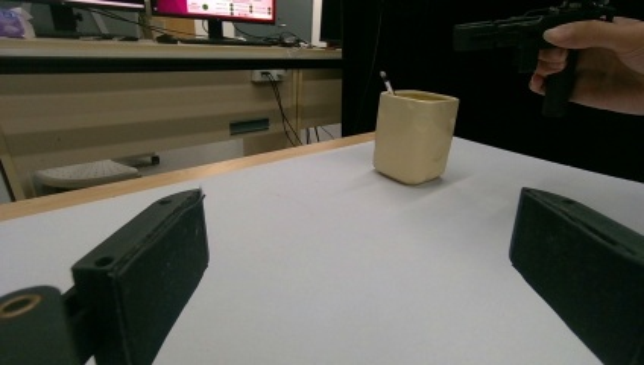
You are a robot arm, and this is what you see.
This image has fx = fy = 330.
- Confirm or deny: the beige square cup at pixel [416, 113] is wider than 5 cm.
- yes
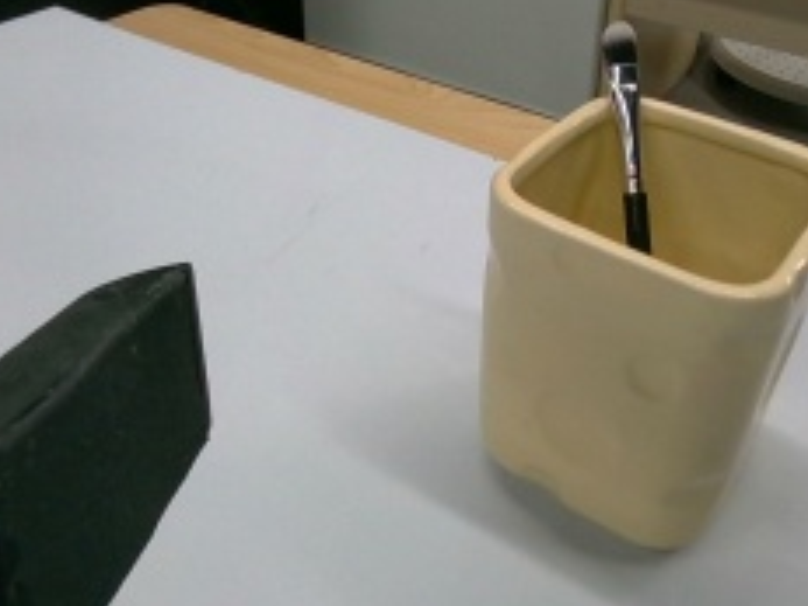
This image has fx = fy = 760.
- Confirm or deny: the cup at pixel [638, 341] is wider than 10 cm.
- no
